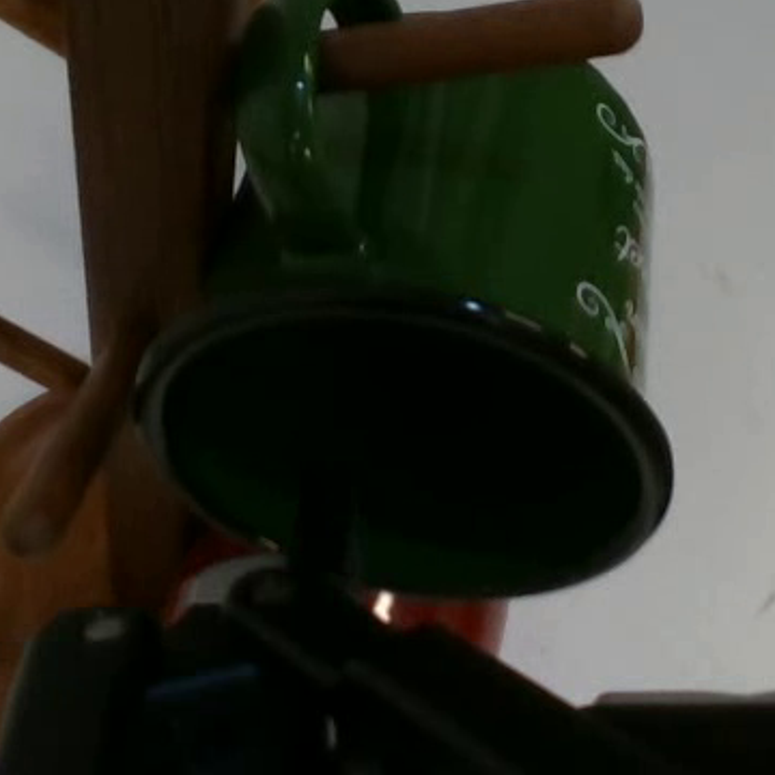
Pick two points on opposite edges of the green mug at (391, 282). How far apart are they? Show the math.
Physical span ≈ 7.4 cm
Endpoints: (222, 231), (640, 359)
Span in the image = sqrt((640 - 222)^2 + (359 - 231)^2) = 437 px
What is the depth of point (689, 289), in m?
0.54
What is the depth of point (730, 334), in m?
0.53
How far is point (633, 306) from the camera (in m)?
0.22
